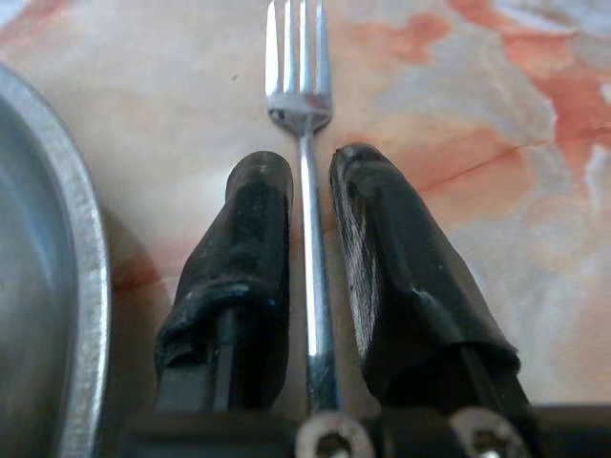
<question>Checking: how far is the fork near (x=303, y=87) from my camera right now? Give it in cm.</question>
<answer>Approximately 13.6 cm.</answer>
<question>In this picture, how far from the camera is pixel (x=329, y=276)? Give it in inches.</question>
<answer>3.8 in or so.</answer>
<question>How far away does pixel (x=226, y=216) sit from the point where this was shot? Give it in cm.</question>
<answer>The depth is 7.2 cm.</answer>
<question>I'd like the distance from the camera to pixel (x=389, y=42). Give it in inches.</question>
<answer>It's about 5.6 in away.</answer>
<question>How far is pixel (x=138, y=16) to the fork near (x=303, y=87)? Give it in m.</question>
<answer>Around 0.069 m.</answer>
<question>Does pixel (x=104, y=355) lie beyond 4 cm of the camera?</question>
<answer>Yes.</answer>
